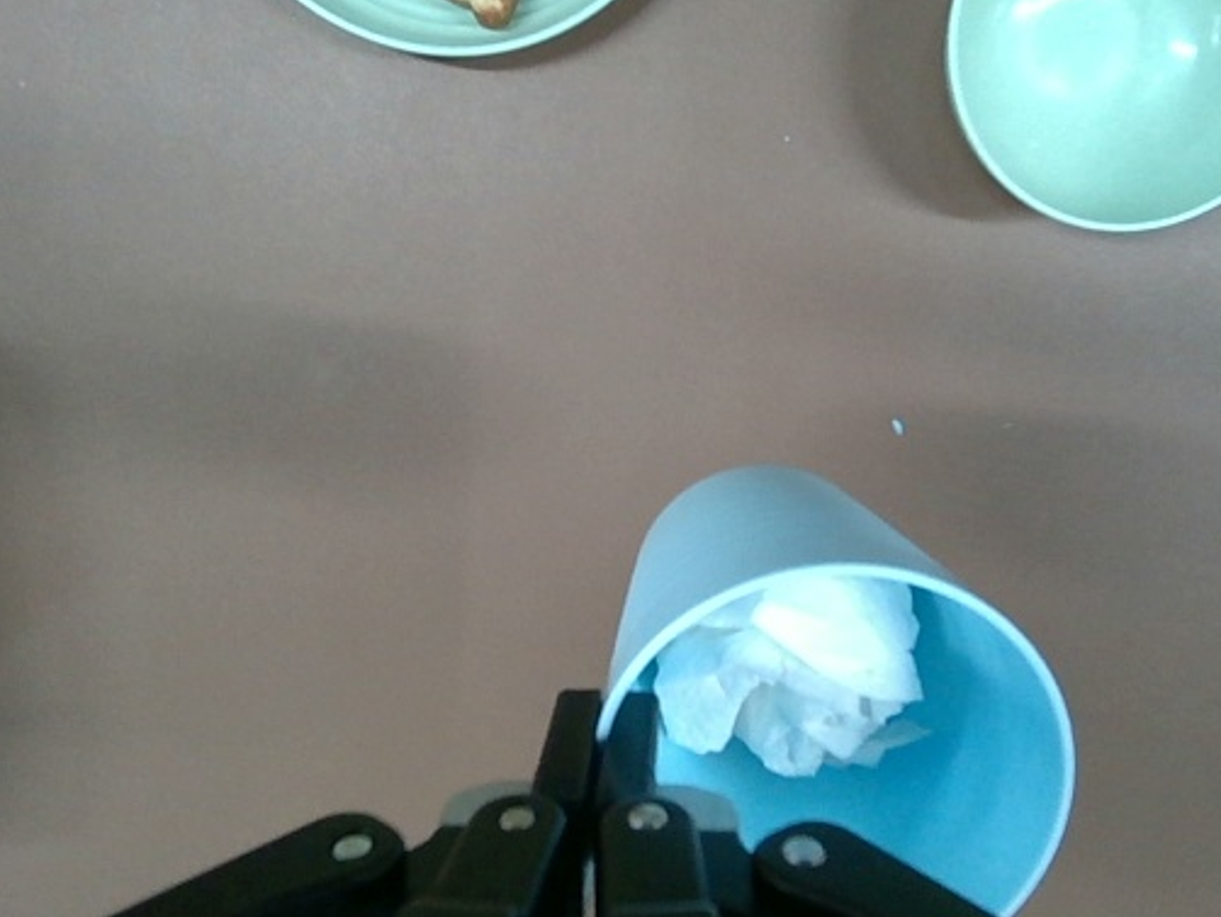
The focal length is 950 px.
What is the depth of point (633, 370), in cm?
41.6
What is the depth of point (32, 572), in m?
0.445
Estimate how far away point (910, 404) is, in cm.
41.8
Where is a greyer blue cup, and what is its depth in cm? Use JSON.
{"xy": [974, 801], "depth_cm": 16.6}
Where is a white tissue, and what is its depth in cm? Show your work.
Pixel: (799, 670)
Opposite edges: (655, 681), (915, 670)
Apparent size = √((915 - 655)² + (681 - 670)²) = 260 px
Actual size ≈ 4.9 cm
Depth = focal length × actual size / apparent size = 950 × 4.9 / 260 = 17.9 cm
